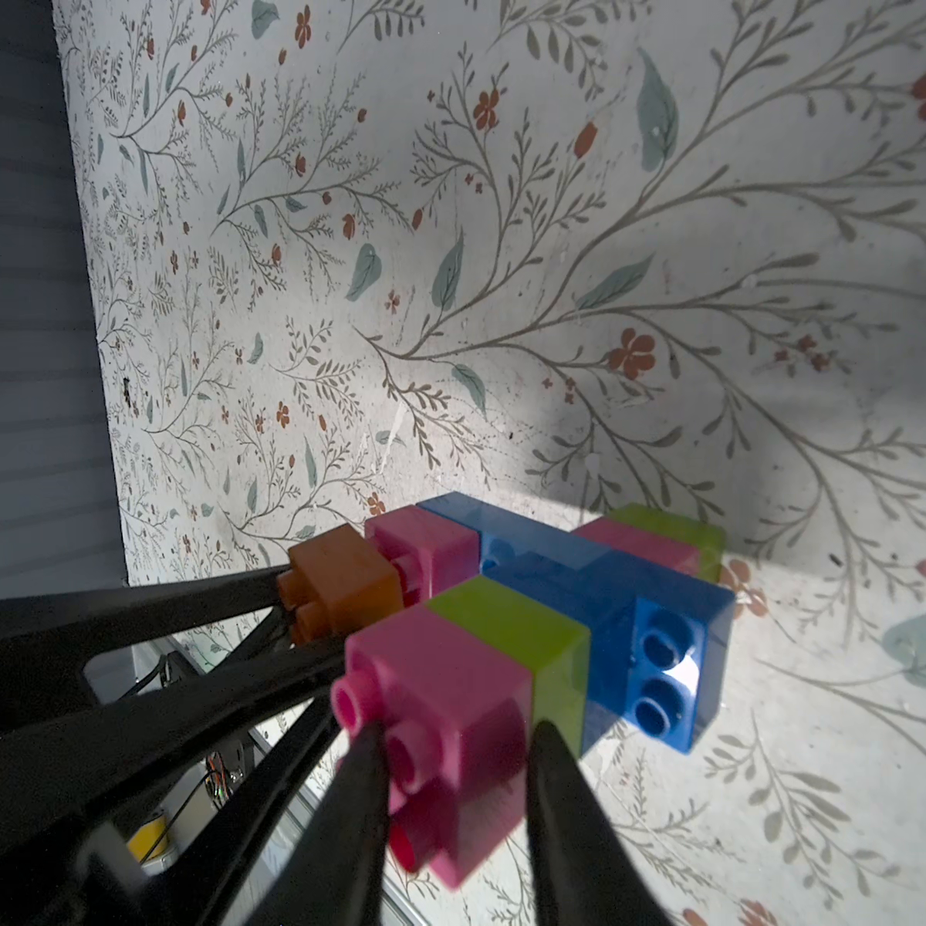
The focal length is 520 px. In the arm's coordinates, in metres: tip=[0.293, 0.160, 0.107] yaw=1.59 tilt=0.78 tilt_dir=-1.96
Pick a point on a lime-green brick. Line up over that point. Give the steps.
Lime-green brick: at (680, 528)
Going straight down, the gripper lands at: (469, 749)
Error right in the picture ≈ 0.001 m
Error up in the picture ≈ 0.018 m
Picture right, in the arm's axes = (cos(yaw), sin(yaw)) = (cos(1.59), sin(1.59)) = (-0.019, 1.000)
Picture up, in the arm's axes = (-sin(yaw), cos(yaw)) = (-1.000, -0.019)
Move = error right * picture right + error up * picture up = 0.001 * (-0.019, 1.000) + 0.018 * (-1.000, -0.019) = (-0.018, 0.001) m
Goal = tip + move = (0.293, 0.160) + (-0.018, 0.001) = (0.275, 0.161) m
Distance to move = sqrt((-0.018)^2 + 0.001^2) = 0.018 m
Already lined up (within 0.02 m)? 0.018 < 0.02, so yes
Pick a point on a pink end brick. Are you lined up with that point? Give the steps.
Pink end brick: at (608, 532)
Going straight down, the gripper lands at: (469, 749)
Error right in the picture ≈ -0.013 m (as if seen from straight overhead; perspective puts the point's pixel right of the landing spot)
Error up in the picture ≈ 0.018 m
Picture right, in the arm's axes = (cos(yaw), sin(yaw)) = (cos(1.59), sin(1.59)) = (-0.019, 1.000)
Picture up, in the arm's axes = (-sin(yaw), cos(yaw)) = (-1.000, -0.019)
Move = error right * picture right + error up * picture up = -0.013 * (-0.019, 1.000) + 0.018 * (-1.000, -0.019) = (-0.018, -0.013) m
Goal = tip + move = (0.293, 0.160) + (-0.018, -0.013) = (0.275, 0.147) m
Distance to move = sqrt((-0.018)^2 + (-0.013)^2) = 0.022 m
Lined up (within 0.02 m)? 0.022 >= 0.02, so no
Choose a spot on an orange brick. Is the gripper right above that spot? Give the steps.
Orange brick: at (341, 583)
Going straight down, the gripper lands at: (469, 749)
Error right in the picture ≈ -0.051 m
Error up in the picture ≈ 0.013 m
Picture right, in the arm's axes = (cos(yaw), sin(yaw)) = (cos(1.59), sin(1.59)) = (-0.019, 1.000)
Picture up, in the arm's axes = (-sin(yaw), cos(yaw)) = (-1.000, -0.019)
Move = error right * picture right + error up * picture up = -0.051 * (-0.019, 1.000) + 0.013 * (-1.000, -0.019) = (-0.012, -0.051) m
Goal = tip + move = (0.293, 0.160) + (-0.012, -0.051) = (0.281, 0.109) m
Distance to move = sqrt((-0.012)^2 + (-0.051)^2) = 0.052 m
Lined up (within 0.02 m)? 0.052 >= 0.02, so no
